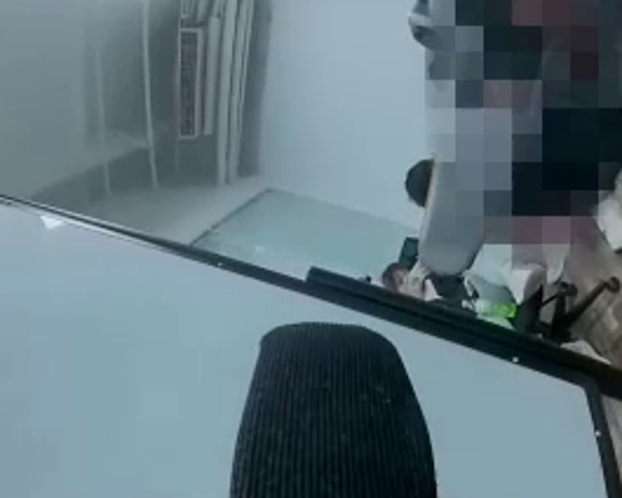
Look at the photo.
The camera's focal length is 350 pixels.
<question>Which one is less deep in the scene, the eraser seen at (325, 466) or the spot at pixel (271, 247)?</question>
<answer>the eraser seen at (325, 466)</answer>
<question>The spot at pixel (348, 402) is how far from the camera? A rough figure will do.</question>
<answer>approximately 0.10 m</answer>
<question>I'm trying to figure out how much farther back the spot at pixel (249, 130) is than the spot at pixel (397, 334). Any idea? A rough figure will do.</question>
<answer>approximately 3.12 m</answer>
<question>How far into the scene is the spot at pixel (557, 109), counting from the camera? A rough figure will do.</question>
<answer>approximately 0.14 m</answer>
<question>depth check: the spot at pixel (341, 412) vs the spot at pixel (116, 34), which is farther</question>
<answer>the spot at pixel (116, 34)</answer>
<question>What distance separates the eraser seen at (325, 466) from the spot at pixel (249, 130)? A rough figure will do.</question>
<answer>approximately 3.61 m</answer>
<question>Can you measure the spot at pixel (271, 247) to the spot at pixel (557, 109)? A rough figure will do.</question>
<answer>approximately 2.42 m</answer>
